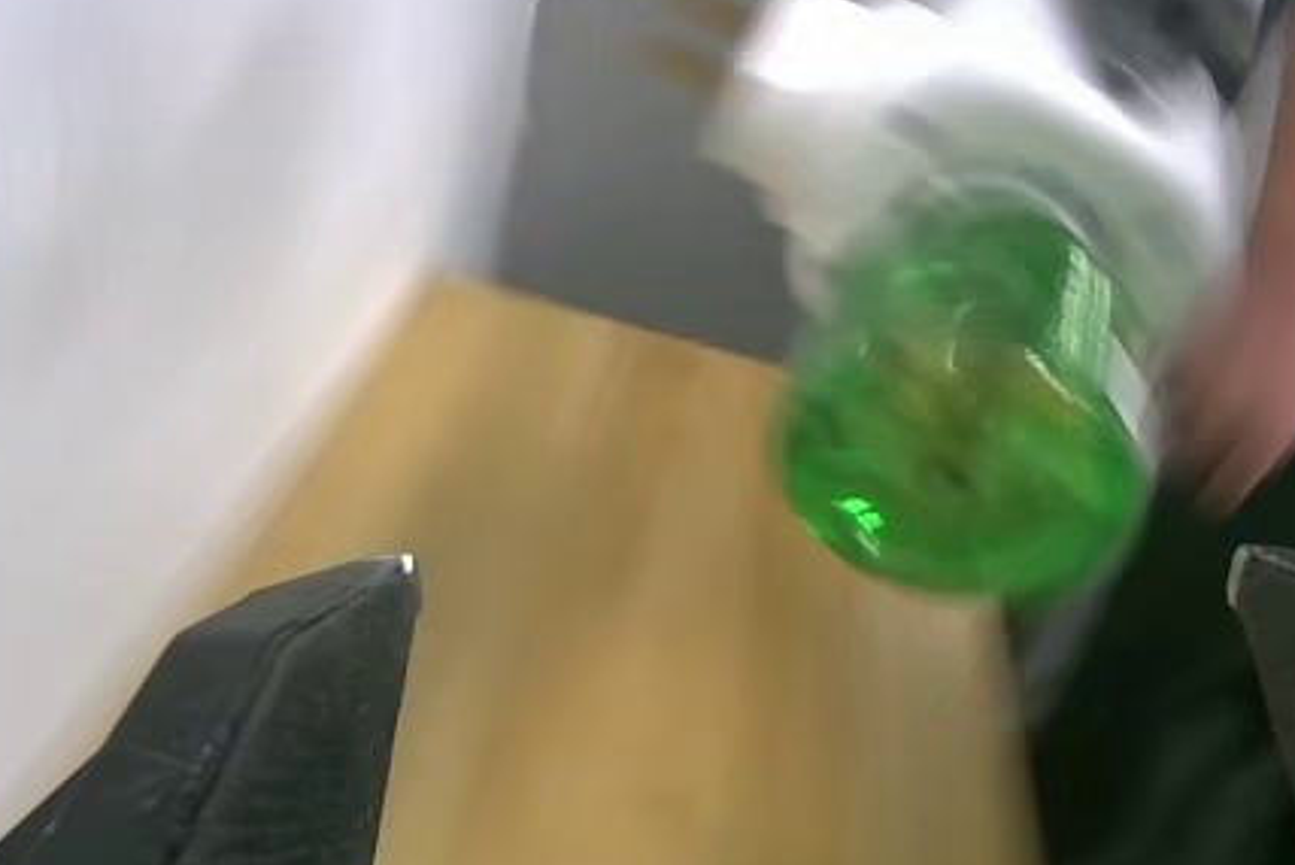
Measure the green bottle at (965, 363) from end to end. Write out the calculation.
Physical size ≈ 5.1 cm
Edges: (965, 186), (965, 590)
Size in the image = 590 − 186 = 404 px
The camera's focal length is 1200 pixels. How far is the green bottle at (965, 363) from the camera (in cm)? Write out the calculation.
Distance from the camera = focal length × physical size ÷ size in the image = 1200 × 5.1 ÷ 404 = 15.1 cm
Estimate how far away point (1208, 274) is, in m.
0.16
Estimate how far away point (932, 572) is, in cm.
15.3
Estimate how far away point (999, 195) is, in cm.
15.0
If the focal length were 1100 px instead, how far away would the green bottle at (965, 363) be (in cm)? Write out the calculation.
Distance from the camera = focal length × physical size ÷ size in the image = 1100 × 5.1 ÷ 404 = 13.9 cm
